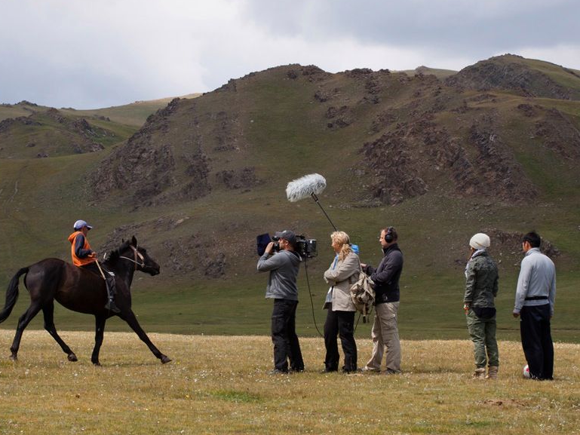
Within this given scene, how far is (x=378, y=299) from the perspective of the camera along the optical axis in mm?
20088

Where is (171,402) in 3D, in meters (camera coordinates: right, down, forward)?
(-2.17, 3.40, 15.86)

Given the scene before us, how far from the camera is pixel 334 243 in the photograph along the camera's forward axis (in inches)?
788

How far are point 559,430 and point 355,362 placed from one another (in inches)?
284

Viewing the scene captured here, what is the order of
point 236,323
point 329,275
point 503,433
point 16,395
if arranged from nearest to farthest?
point 503,433 < point 16,395 < point 329,275 < point 236,323

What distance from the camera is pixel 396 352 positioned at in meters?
20.3

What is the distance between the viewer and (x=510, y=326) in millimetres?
72842

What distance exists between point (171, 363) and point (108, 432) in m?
9.02

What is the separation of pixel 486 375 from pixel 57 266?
1077 cm

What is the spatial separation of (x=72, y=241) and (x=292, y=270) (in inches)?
231

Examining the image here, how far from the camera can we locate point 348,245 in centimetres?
2003

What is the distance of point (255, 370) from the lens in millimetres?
20731

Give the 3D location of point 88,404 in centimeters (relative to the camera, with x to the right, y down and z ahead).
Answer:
(-359, 333, 1541)

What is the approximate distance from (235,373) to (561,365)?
9.03 metres

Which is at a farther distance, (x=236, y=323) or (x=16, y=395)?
(x=236, y=323)

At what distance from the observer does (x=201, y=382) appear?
18220 millimetres

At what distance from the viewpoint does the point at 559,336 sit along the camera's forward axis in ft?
200

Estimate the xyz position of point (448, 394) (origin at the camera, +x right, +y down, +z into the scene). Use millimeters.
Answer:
(3057, 3421, 16773)

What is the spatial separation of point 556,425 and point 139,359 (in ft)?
41.9

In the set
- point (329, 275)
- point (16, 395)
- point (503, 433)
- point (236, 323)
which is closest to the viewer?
point (503, 433)

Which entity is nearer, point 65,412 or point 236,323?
point 65,412

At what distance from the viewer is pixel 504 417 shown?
14466mm

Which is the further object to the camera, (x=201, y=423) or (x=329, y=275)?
(x=329, y=275)
